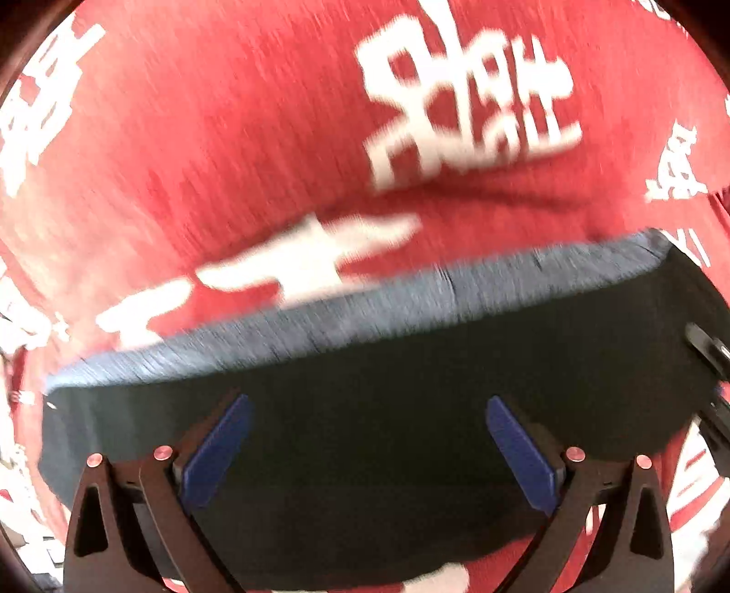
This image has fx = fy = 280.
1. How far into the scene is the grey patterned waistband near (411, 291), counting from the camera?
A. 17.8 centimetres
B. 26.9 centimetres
A
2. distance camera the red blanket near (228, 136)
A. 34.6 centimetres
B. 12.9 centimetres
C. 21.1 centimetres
B
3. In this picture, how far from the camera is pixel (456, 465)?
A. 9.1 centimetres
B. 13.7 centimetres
B
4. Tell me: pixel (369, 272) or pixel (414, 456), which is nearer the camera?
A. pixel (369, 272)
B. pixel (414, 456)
B
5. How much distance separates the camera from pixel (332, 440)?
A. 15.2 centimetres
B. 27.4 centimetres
A
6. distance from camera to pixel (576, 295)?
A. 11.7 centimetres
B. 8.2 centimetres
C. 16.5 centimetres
C
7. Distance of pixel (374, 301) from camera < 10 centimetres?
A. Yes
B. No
B
